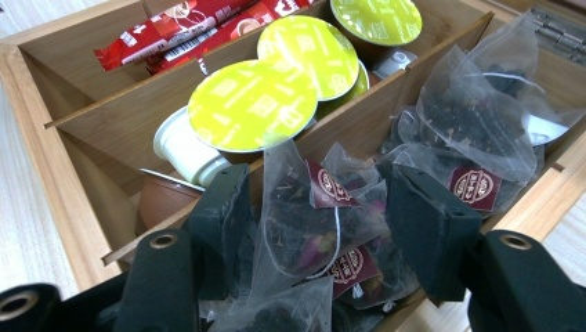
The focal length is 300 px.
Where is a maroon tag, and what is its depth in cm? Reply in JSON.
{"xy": [474, 184], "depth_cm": 12.2}
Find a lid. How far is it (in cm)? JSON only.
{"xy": [301, 42], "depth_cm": 15.4}
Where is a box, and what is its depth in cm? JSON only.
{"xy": [90, 112], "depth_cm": 12.9}
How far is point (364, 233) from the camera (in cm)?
10.9
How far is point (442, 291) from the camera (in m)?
0.066
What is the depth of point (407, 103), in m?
0.163
